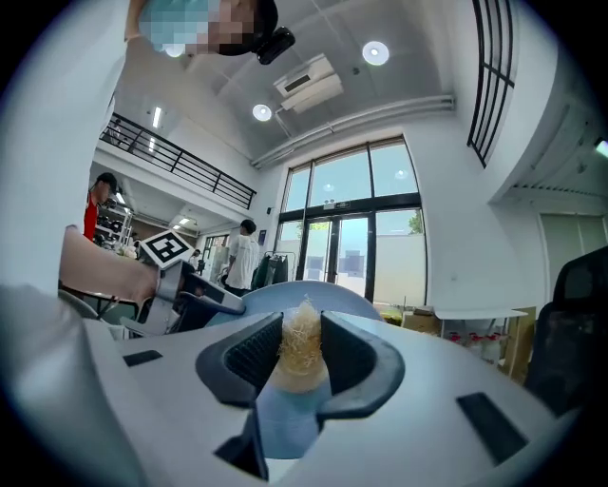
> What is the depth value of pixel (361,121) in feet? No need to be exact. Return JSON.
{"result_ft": 9}
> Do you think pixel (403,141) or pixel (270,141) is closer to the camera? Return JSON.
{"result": "pixel (403,141)"}
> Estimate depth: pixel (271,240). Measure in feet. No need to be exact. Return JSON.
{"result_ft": 12}
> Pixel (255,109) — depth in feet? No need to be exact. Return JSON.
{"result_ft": 9}
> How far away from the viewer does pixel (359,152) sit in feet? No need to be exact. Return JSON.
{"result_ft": 10}
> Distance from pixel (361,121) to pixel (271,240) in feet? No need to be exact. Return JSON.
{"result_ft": 12}
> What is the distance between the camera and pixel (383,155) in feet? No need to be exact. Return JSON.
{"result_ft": 9}
